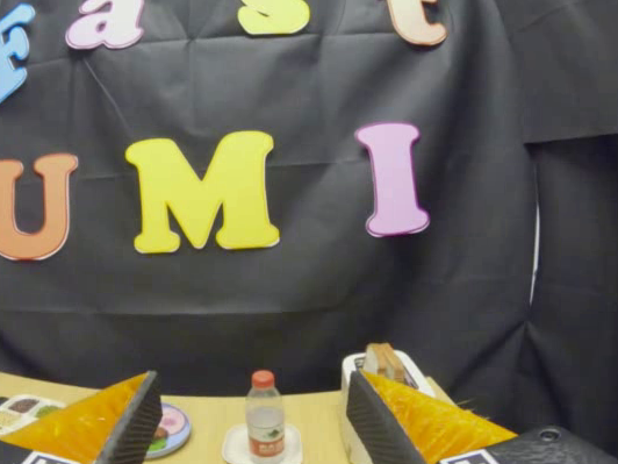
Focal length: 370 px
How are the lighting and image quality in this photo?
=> The scene is evenly lit and mostly clear, though the image is a little soft.
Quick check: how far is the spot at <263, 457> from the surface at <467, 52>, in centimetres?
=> Approximately 110.7 centimetres
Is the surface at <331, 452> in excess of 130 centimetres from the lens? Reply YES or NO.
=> NO
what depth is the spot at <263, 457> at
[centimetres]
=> Approximately 48.6 centimetres
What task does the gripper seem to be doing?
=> Possibly reaching for the bottle
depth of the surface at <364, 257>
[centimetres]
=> Approximately 84.5 centimetres
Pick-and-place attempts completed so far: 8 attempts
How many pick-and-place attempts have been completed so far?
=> 8 attempts
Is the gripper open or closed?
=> Open
